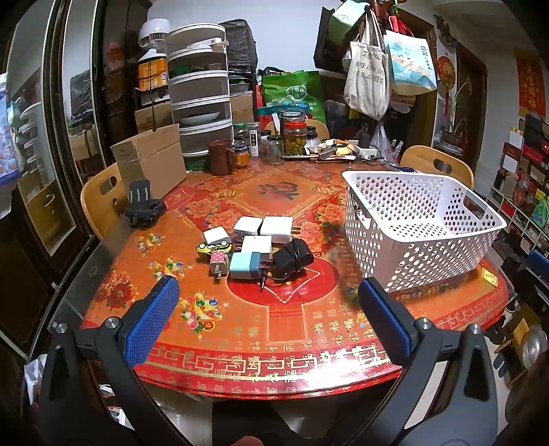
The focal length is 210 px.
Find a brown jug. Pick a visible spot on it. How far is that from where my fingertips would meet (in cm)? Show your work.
Where the fingertips would meet: pixel (267, 270), depth ≈ 13.1 cm
Brown jug: pixel (222, 155), depth ≈ 68.6 cm
Forward = object depth - fingertip depth = 68.6 - 13.1 = 55.5 cm
Right of the fingertips ≈ -15.7 cm
Down from the fingertips ≈ -23.9 cm
Distance = sqrt(forward^2 + right^2 + down^2) = sqrt(55.5^2 + (-15.7)^2 + (-23.9)^2) = 62.4 cm
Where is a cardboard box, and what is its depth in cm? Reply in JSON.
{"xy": [151, 155], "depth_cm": 51.8}
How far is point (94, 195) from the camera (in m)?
0.521
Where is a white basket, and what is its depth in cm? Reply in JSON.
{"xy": [412, 231], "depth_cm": 38.1}
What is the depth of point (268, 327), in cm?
25.6
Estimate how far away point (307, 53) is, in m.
1.239
